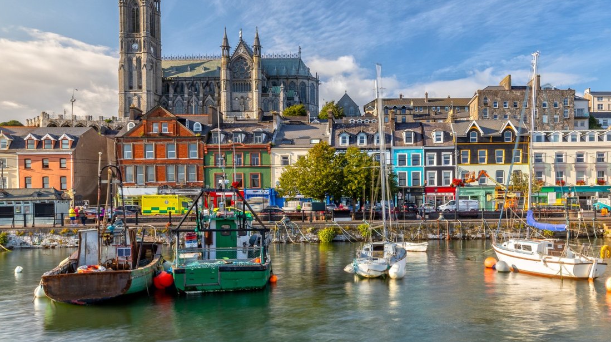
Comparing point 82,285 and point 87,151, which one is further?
point 87,151

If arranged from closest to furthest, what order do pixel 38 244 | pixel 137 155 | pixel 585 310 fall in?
pixel 585 310 → pixel 38 244 → pixel 137 155

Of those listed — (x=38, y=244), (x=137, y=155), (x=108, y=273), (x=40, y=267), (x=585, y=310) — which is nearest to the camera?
(x=585, y=310)

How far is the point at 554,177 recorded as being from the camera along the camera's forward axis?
64814mm

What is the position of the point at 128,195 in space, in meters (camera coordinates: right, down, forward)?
(-20.15, 2.66, 67.07)

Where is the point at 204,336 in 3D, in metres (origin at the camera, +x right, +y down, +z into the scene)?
(-4.12, 6.98, 24.57)

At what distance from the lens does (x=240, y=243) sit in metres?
35.7

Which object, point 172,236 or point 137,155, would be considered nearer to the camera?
point 172,236

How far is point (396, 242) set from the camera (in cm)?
4351

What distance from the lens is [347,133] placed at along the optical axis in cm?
6961

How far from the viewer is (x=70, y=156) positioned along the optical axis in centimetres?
7248

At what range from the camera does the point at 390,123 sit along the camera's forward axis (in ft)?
227

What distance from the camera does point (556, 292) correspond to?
2898 cm

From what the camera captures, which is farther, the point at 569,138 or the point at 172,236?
the point at 569,138

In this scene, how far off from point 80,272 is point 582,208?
5365 centimetres

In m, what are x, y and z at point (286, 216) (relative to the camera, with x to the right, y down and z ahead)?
(-1.72, 4.60, 57.44)

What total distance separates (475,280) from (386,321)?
1022cm

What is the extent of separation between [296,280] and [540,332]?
54.7 feet

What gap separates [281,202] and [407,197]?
15.5 meters

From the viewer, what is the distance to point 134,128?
71.4 m

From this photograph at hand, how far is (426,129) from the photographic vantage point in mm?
69421

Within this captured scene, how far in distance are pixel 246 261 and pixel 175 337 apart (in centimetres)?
808

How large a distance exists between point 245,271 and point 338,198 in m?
28.3
